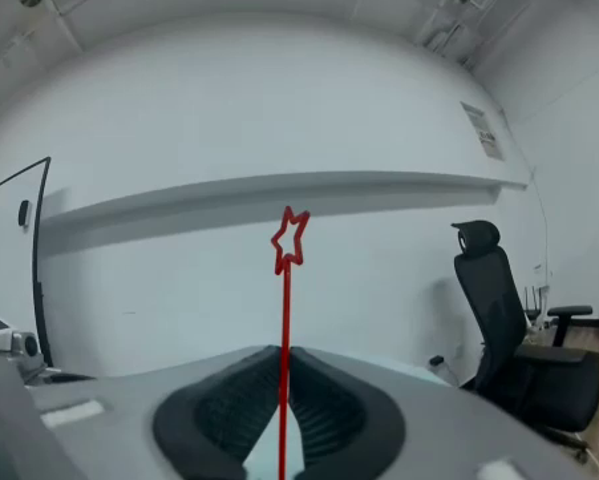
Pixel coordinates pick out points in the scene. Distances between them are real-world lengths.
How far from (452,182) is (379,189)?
0.636m

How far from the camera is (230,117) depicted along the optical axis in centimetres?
83.5

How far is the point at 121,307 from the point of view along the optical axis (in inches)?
28.02

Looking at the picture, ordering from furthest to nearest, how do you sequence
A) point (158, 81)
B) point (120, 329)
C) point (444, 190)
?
point (444, 190) → point (158, 81) → point (120, 329)

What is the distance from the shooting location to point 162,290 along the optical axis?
0.775 meters

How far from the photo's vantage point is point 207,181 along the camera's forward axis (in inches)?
29.67

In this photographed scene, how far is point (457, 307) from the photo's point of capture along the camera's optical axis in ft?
3.588

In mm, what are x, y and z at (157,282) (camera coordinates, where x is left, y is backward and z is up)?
(646, -776, -191)

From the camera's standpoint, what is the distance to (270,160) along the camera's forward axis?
82.7cm

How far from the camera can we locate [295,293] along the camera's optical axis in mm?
901

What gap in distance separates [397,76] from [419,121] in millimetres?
446

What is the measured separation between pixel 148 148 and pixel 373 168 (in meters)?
1.069

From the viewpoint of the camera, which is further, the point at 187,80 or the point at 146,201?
the point at 187,80

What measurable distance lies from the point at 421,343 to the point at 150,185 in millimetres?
1601

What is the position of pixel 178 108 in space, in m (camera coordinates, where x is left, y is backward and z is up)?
(0.586, -0.794, 0.661)

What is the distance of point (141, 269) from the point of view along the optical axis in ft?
2.521

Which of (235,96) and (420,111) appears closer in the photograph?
(235,96)
